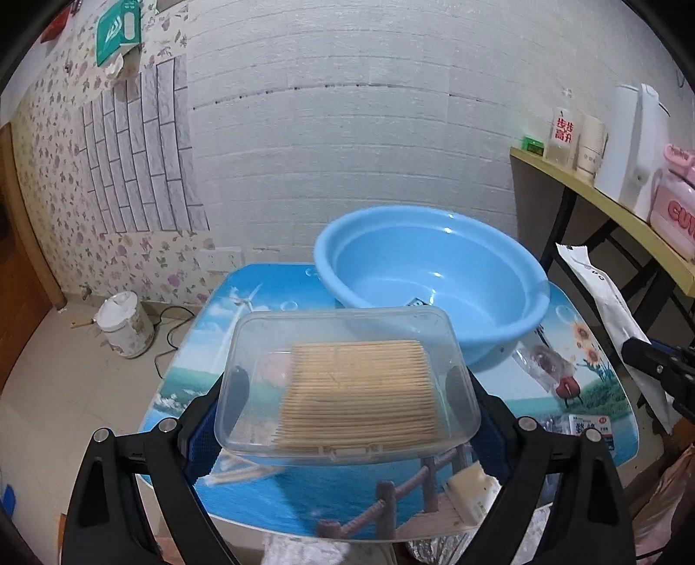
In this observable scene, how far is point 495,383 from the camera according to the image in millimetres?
242

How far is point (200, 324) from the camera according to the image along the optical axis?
30.9 centimetres

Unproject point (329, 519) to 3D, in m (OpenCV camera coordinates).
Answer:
(-0.013, 0.167, 0.147)

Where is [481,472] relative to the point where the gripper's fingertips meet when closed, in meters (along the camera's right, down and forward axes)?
(0.103, 0.101, 0.021)

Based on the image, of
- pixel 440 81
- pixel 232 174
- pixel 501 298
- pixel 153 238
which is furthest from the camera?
pixel 153 238

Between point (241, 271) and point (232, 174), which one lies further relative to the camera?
point (232, 174)

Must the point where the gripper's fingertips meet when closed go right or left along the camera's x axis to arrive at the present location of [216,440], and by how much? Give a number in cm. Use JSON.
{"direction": "left", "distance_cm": 4.7}

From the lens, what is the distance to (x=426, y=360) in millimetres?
102

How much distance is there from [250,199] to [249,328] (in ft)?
2.324

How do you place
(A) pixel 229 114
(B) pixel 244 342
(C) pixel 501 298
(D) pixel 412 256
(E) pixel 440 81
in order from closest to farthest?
(B) pixel 244 342 → (C) pixel 501 298 → (D) pixel 412 256 → (E) pixel 440 81 → (A) pixel 229 114

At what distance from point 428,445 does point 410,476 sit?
0.137m

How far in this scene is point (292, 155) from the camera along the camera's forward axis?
623mm

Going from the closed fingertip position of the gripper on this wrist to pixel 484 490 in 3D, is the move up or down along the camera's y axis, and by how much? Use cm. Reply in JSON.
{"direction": "down", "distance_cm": 11.1}

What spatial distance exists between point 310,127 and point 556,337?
2.234ft

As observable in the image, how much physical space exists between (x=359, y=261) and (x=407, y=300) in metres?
0.080

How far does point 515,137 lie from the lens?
519 mm

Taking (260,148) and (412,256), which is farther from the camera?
(260,148)

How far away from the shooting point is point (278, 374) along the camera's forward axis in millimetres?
98

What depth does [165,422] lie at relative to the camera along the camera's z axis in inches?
2.64

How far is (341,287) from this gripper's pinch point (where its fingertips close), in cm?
8.9

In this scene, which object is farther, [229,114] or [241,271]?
[229,114]

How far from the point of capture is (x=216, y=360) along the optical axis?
10.46 inches

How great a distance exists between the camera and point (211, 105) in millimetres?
522

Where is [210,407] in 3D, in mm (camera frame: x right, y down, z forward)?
(-48, 40, 79)

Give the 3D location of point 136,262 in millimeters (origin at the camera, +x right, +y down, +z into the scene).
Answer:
(-917, -139, 889)

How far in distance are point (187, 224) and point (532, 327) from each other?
3.105ft

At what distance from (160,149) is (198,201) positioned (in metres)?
0.231
